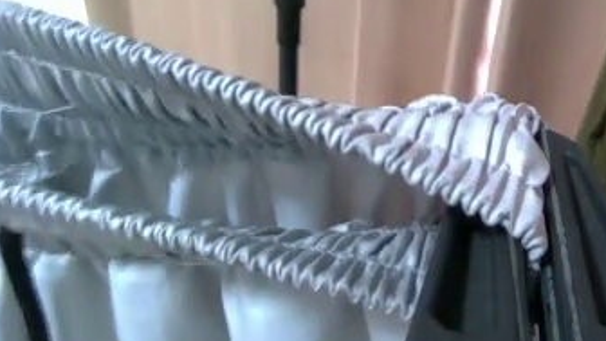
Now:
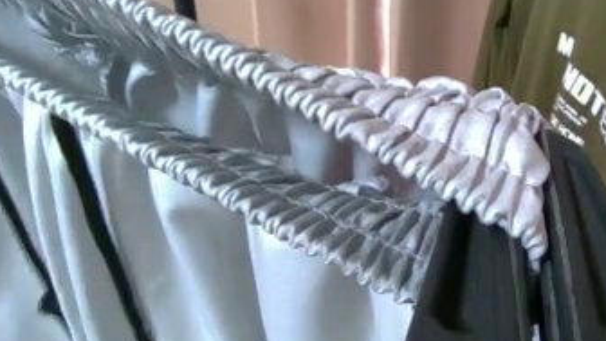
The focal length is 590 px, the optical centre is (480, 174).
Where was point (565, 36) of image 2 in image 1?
out of view
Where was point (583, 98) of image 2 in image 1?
out of view
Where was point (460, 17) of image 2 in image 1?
[555, 123]
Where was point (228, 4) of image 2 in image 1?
[333, 89]
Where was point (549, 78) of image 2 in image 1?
out of view
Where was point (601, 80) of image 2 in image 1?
out of view
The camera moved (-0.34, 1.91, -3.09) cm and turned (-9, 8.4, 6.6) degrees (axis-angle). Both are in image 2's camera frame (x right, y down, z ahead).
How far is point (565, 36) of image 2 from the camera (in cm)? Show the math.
In image 1: out of view, so can't triangulate
Depth ≈ 45.7 cm
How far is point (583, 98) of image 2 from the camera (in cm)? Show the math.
In image 1: out of view, so can't triangulate
Depth ≈ 43.1 cm
